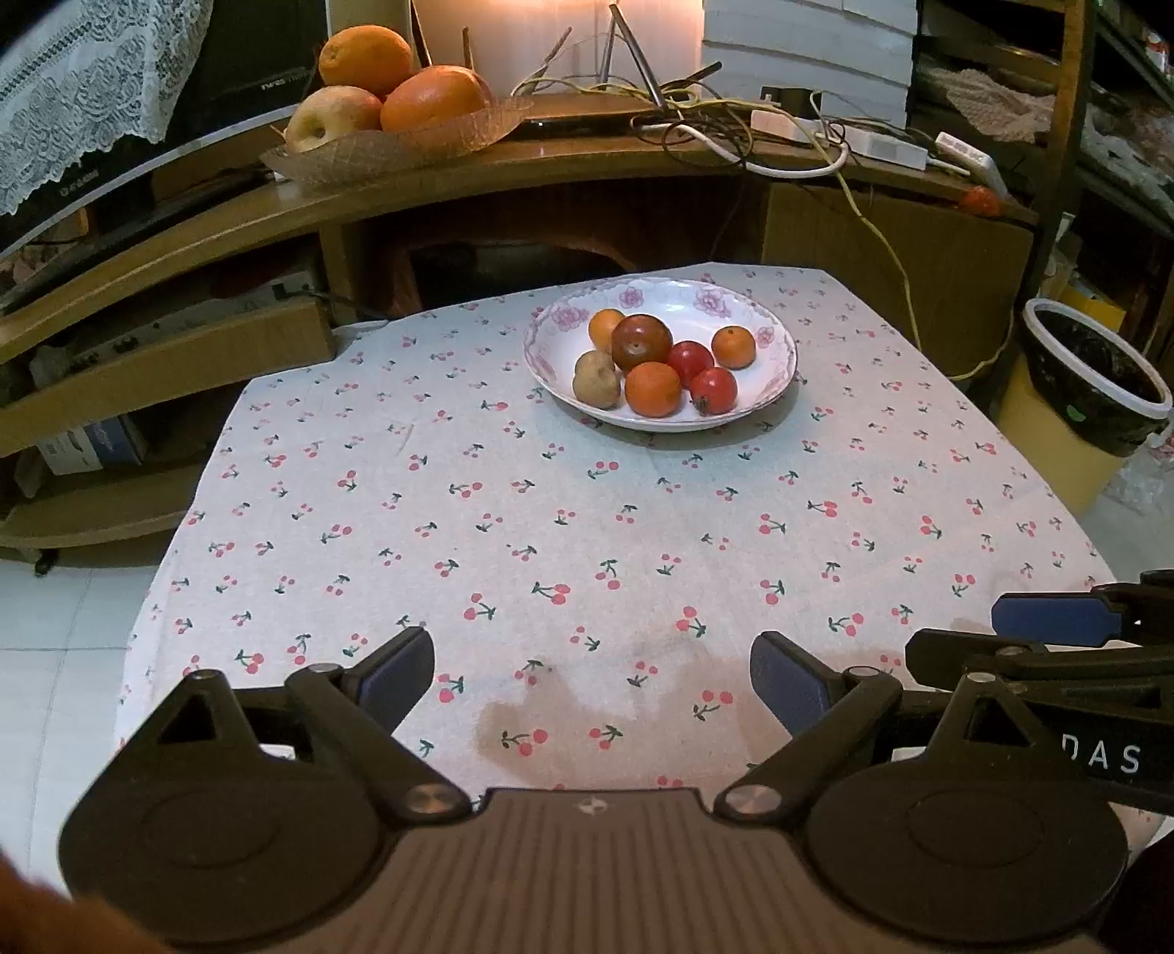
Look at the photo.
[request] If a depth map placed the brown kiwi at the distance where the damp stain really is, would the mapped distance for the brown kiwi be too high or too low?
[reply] too low
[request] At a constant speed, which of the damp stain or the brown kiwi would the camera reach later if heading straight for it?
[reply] the brown kiwi
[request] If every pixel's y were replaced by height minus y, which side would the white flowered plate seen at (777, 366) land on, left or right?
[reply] right
